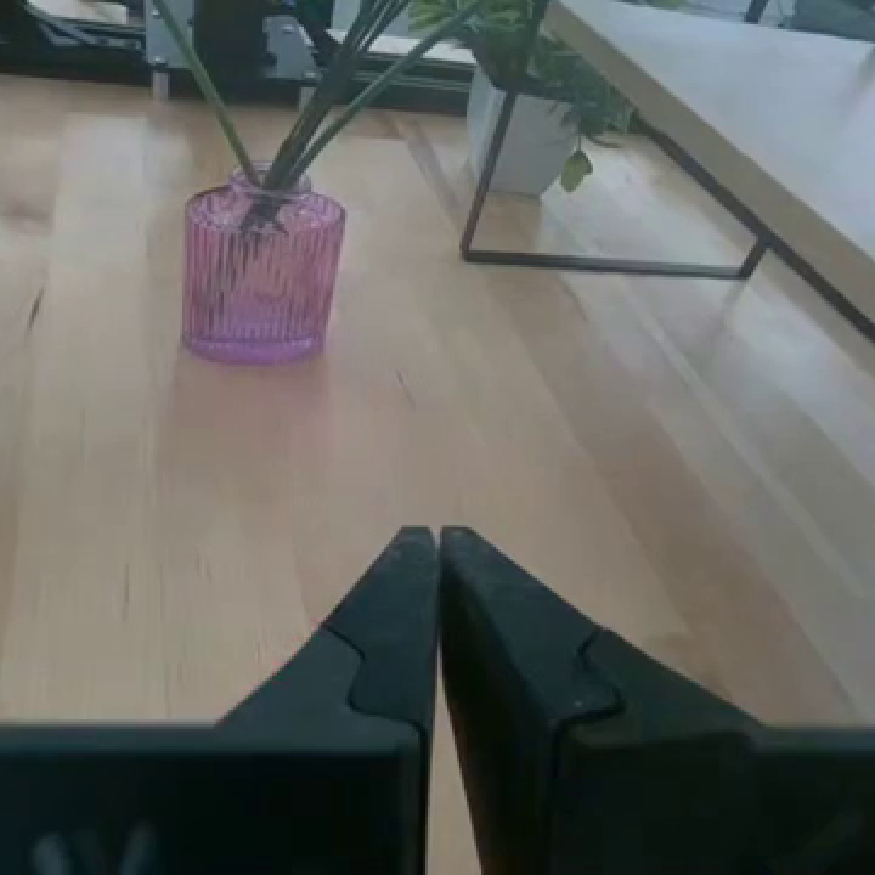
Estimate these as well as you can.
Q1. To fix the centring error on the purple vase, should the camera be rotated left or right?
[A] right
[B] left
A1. [B]

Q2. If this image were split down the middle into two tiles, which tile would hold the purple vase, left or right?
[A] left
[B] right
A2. [A]

